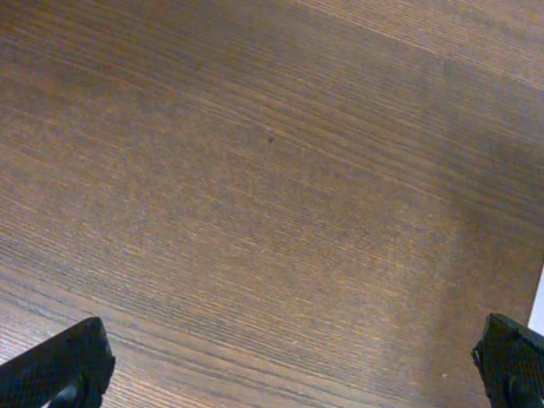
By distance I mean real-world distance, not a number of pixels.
What distance separates pixel (82,99) from pixel (490,133)? About 29.1cm.
Compute the depth of pixel (30,271) in camera coordinates. About 25.6cm.
Would you say pixel (368,287) sits under 50cm away from the camera? Yes or no? Yes.
What is the depth value of pixel (82,99)? About 27.7cm.
In this picture, how far from the camera is pixel (490,133)? About 26.3cm.
Could you check which is nearer to the camera, pixel (300,341) or pixel (66,359)? Pixel (66,359).
How far is it from pixel (338,215) over to pixel (30,271)? About 20.3cm.
